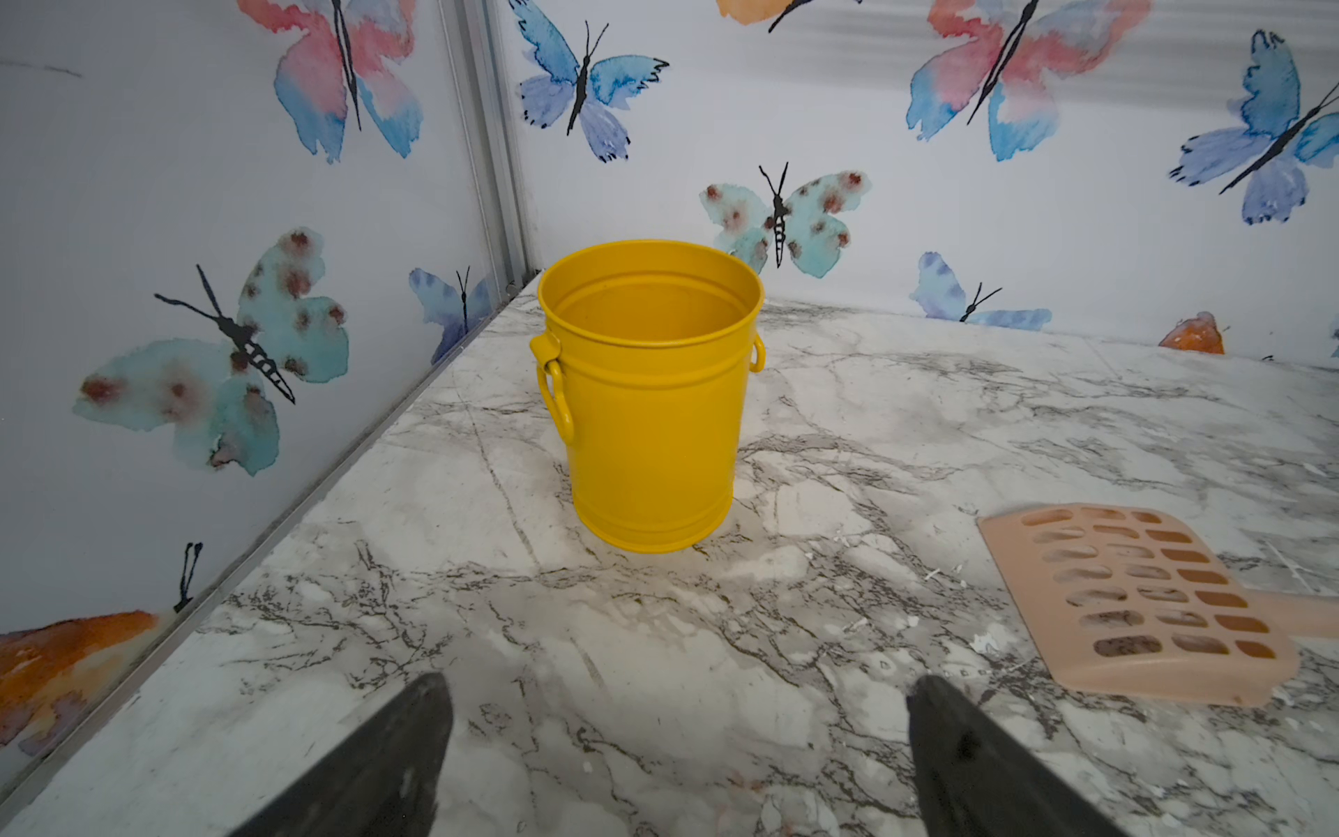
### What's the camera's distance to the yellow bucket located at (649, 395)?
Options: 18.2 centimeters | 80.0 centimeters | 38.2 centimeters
18.2 centimeters

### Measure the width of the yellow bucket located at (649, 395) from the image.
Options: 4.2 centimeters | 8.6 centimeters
8.6 centimeters

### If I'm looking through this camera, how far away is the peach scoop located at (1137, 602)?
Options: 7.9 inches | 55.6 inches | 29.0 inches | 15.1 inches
7.9 inches

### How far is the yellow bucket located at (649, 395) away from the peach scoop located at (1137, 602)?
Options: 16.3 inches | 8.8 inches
8.8 inches

